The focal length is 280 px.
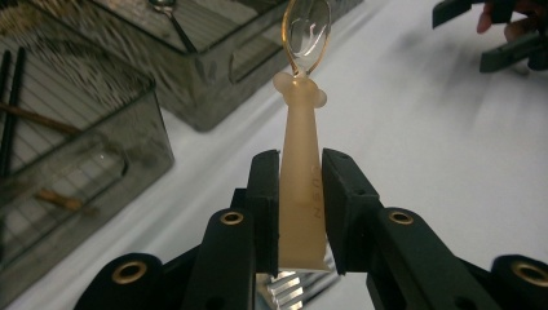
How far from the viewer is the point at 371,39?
1.129 feet

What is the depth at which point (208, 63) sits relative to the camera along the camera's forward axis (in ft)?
0.610

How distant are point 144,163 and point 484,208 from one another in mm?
255

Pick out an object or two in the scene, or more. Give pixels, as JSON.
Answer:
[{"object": "small spoon", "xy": [303, 149]}]

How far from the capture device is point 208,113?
218mm

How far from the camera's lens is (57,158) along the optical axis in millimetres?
126

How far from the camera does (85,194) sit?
0.619 feet

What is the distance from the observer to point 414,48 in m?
0.342

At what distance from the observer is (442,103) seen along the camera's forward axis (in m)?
0.287

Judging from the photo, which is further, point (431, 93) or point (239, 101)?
point (431, 93)

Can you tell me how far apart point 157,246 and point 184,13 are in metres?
0.282

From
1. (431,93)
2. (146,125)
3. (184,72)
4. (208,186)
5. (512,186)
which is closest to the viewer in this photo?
(146,125)

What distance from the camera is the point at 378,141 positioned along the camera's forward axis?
0.249 metres

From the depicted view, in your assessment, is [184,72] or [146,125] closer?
[146,125]

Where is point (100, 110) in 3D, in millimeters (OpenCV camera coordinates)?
(-147, -38, 235)

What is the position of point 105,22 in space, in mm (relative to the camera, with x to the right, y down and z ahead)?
(-123, -97, 203)

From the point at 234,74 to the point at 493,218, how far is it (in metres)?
0.229

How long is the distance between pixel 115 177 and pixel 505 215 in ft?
0.928
